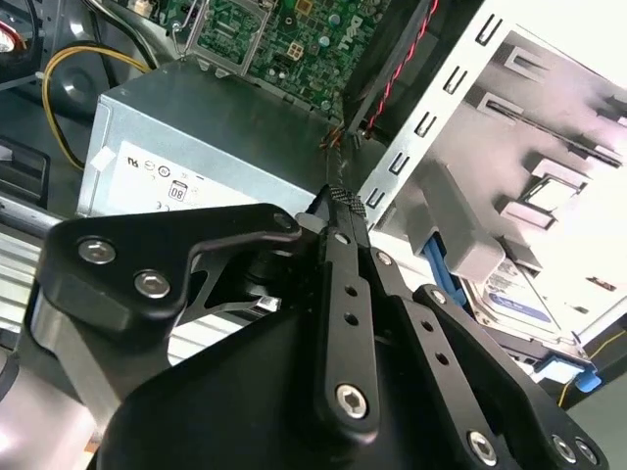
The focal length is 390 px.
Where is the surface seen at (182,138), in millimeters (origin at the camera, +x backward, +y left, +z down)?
(-203, 67, -49)

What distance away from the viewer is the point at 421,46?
0.559 ft

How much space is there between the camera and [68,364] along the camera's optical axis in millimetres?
71

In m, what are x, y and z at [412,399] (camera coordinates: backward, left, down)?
(-0.079, -0.021, 0.034)

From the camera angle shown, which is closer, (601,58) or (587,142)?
(601,58)

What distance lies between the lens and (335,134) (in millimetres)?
272

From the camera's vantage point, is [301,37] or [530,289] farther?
[530,289]

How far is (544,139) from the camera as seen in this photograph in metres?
0.34

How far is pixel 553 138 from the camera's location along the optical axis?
0.34 m

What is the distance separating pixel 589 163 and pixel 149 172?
37.1cm

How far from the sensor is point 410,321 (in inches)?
3.63

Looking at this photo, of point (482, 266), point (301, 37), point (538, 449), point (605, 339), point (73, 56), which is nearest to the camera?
point (538, 449)

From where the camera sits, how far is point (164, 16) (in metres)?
0.29

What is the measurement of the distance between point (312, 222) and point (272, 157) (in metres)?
0.11

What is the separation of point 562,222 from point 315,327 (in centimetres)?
39.9

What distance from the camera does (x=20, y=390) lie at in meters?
0.38

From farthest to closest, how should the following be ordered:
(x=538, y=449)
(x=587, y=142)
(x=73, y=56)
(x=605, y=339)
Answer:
(x=605, y=339), (x=587, y=142), (x=73, y=56), (x=538, y=449)

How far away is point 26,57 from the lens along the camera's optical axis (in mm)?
277

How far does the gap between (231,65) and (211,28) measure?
3.4 centimetres

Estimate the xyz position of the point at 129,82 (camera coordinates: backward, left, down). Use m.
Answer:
(-0.217, 0.102, -0.085)

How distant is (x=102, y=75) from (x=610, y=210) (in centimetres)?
49.9
